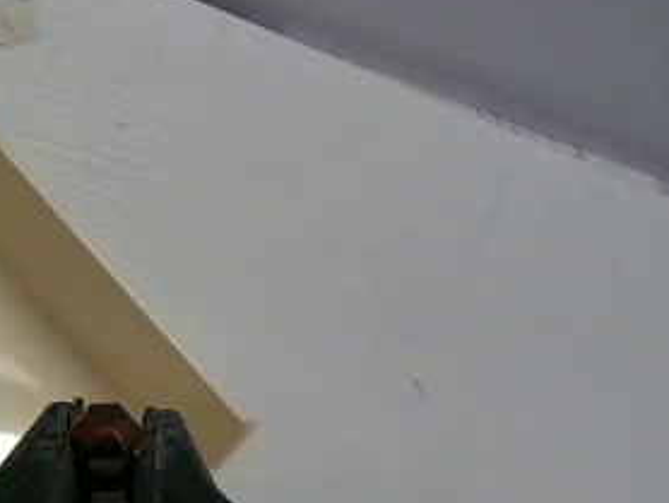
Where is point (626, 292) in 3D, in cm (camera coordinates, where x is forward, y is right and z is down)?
(60.4, 17.0, 2.6)

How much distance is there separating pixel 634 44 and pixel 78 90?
288mm

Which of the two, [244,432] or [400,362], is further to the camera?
[400,362]

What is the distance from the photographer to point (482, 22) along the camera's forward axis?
0.52 meters

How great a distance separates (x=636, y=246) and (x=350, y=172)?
0.693 feet

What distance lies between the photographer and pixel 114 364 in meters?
0.37

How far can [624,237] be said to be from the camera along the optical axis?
617 mm

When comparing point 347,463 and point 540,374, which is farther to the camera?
point 540,374

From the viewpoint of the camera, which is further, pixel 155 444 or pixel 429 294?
pixel 429 294

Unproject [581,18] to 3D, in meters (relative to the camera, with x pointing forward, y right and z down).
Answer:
(0.512, 0.120, -0.115)

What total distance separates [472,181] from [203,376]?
0.26m

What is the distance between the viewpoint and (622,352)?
1.920 ft

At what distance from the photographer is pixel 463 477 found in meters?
0.49

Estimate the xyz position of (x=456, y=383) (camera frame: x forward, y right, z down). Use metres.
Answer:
(0.507, 0.061, 0.069)

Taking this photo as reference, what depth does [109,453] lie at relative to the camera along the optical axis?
121 millimetres

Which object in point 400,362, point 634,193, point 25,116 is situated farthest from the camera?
point 634,193

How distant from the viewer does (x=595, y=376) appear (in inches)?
22.33

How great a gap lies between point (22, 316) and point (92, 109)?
0.11 meters

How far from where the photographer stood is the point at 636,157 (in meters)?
0.64

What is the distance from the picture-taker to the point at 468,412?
19.87 inches

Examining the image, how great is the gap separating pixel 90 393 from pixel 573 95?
13.24 inches

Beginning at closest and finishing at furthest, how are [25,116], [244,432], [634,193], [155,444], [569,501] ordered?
[155,444] < [244,432] < [25,116] < [569,501] < [634,193]

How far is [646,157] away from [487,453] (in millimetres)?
238
